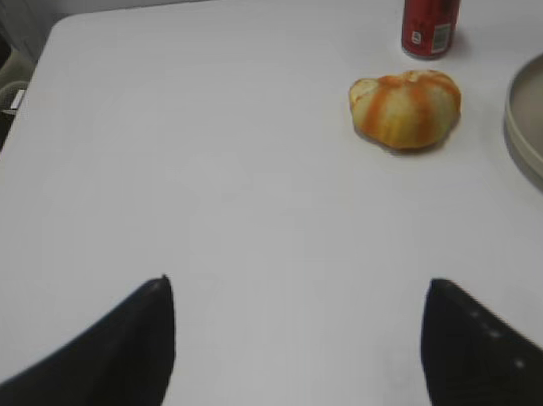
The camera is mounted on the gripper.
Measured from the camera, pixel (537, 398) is 71 millimeters away.
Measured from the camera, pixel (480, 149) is 435 millimeters away.
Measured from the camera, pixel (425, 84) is 422 millimeters away.
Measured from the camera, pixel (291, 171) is 443 millimeters away.
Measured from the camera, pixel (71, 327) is 374 millimeters away.
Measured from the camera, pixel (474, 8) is 563 millimeters away.
